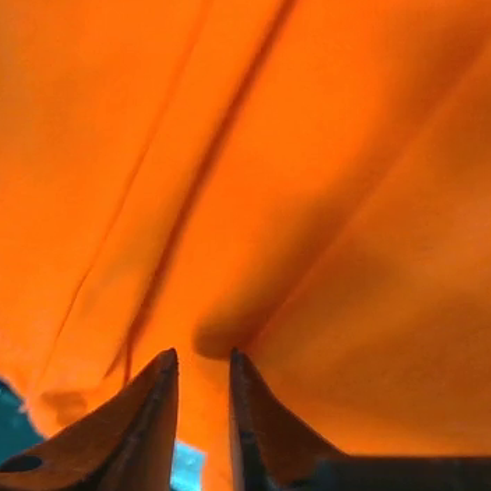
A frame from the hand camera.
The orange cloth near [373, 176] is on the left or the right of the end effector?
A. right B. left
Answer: A
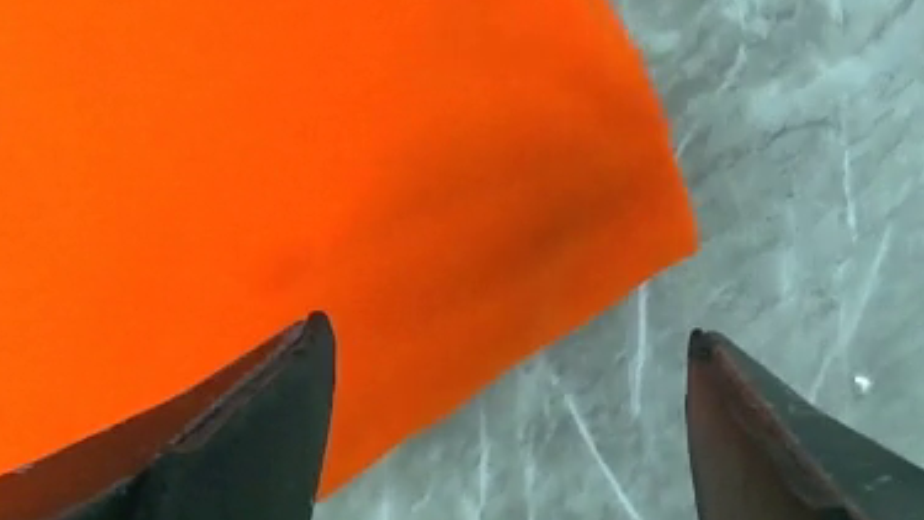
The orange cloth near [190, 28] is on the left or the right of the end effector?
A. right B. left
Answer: B
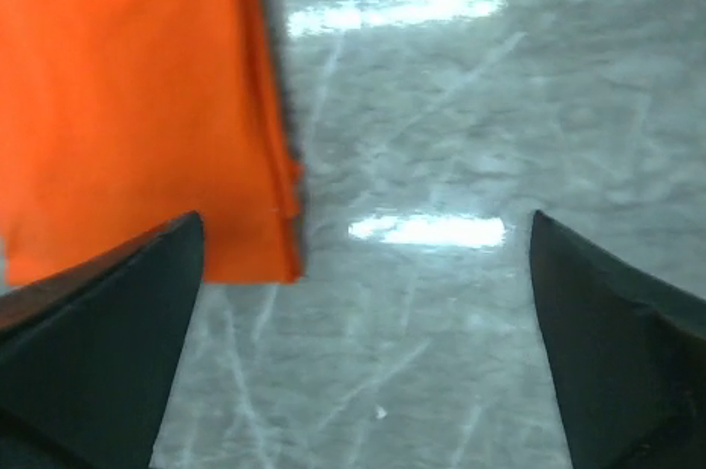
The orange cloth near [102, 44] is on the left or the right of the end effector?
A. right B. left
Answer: B
